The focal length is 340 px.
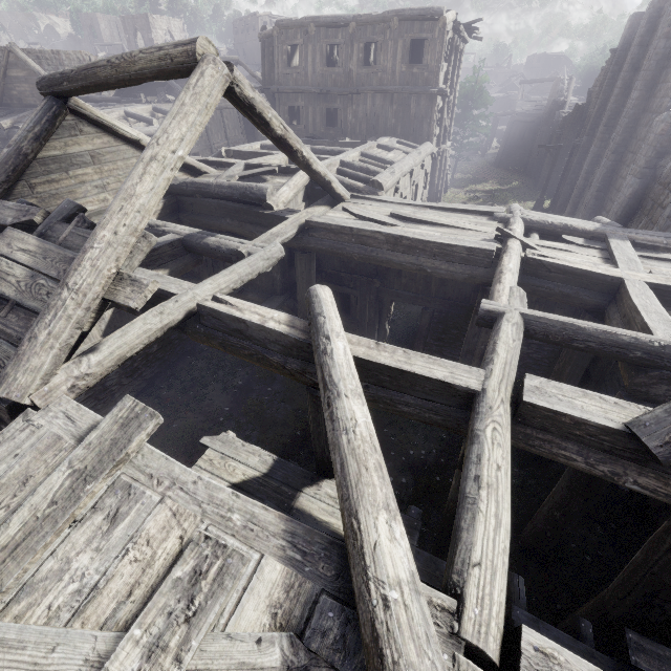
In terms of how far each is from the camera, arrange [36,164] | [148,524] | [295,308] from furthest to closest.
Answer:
[295,308] → [36,164] → [148,524]

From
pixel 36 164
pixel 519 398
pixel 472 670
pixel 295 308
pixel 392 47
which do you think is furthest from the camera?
pixel 392 47

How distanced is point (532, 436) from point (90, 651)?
14.0 ft

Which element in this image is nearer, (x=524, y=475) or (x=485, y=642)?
(x=485, y=642)

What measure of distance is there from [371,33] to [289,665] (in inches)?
882

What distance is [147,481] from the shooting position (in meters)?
2.97

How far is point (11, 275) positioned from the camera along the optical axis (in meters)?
4.52

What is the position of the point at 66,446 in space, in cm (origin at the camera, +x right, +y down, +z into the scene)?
(-255, 105, 318)

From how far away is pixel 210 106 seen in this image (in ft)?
15.7

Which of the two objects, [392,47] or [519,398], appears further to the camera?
[392,47]

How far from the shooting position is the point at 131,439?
10.0ft

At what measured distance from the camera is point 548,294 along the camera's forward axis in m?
6.67

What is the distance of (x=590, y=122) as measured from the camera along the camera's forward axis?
22.0 m

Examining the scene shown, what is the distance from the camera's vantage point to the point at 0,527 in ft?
8.80

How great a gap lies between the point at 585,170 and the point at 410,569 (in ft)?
81.6

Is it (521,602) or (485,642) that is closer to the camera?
(485,642)

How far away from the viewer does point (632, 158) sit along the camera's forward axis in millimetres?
13961

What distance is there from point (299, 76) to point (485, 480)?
22664 mm

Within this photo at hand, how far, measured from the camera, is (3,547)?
8.43ft

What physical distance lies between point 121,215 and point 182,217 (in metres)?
6.52

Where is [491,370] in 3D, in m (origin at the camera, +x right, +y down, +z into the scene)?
(1.86, 0.42, 4.00)

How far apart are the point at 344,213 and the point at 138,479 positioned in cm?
766

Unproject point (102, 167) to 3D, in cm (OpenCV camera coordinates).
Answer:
(-562, -406, 809)
